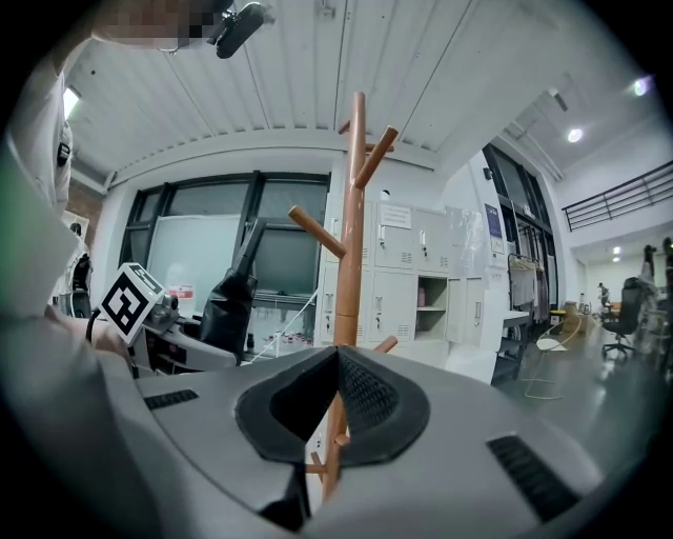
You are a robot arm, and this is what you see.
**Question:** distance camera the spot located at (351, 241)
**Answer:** About 0.22 m.

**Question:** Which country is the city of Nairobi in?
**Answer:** Kenya

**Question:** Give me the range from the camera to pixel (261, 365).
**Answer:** Looks like 0.07 m.

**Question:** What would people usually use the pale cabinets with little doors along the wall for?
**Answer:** They're normally used for storing personal belongings securely.

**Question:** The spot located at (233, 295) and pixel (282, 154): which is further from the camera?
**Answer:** Probably pixel (282, 154).

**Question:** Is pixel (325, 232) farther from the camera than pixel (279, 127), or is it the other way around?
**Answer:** That would be pixel (279, 127).

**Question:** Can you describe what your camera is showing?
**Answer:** I'm in a bright indoor space with a pale ribbed ceiling, dark-framed windows and a row of light lockers. A brown rack with pegs stands straight ahead, just beyond my gripper. Someone is close by on the left, and an office chair and hanging clothes are off to the right.

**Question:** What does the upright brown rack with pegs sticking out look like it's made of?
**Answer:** Wood, or something wood-like

